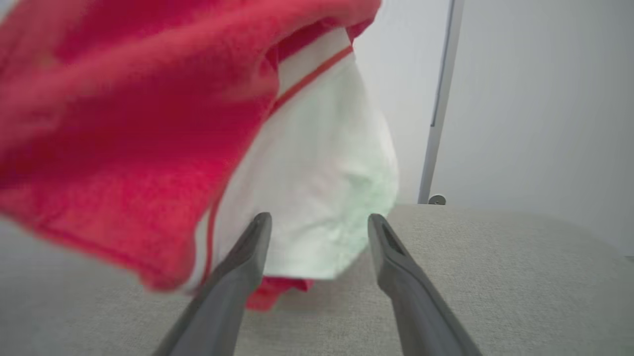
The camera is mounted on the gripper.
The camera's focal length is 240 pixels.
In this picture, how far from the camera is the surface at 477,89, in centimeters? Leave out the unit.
53.0
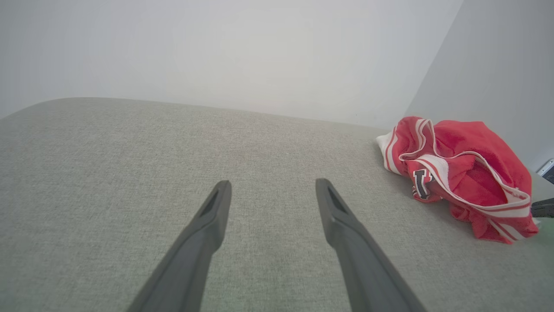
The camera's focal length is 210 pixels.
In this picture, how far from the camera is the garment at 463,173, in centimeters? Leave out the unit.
23.8
